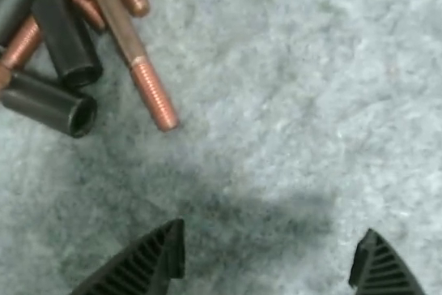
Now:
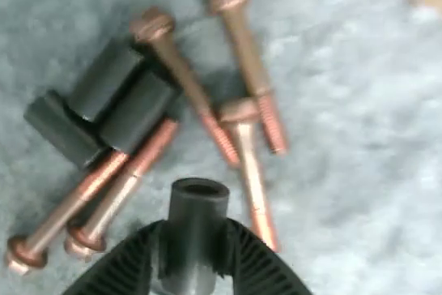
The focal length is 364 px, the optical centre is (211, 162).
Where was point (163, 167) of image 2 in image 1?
[41, 55]
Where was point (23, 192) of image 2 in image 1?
out of view
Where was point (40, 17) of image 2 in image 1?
out of view
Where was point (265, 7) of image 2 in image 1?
out of view
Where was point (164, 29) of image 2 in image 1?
out of view
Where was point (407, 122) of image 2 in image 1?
out of view
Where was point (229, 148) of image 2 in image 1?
[94, 10]
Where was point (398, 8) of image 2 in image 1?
out of view
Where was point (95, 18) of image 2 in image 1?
out of view
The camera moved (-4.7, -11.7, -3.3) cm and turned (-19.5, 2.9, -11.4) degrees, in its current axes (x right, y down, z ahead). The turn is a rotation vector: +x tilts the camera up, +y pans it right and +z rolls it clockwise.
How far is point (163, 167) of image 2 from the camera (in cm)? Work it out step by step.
Match in image 1: (41, 55)
Lens distortion: small
Corrected for the turn = (41, 55) rotated by (19.5, -2.9, 11.4) degrees = (24, -151)
Shift in y = -151 − 167 = -318 px
Pixels from centre = -151 − 162 = -313 px
Depth = (focal length × move down − pixels from centre × move ahead) / shift = (364 × (-11.7) − (-313) × (-3.3)) / (-318) = (-4258.8 − 1032.9) / (-318) = -5291.7 / (-318) = 16.6 cm
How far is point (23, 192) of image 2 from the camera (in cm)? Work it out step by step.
Match in image 1: out of view, so can't triangulate
Depth ≈ 17.2 cm
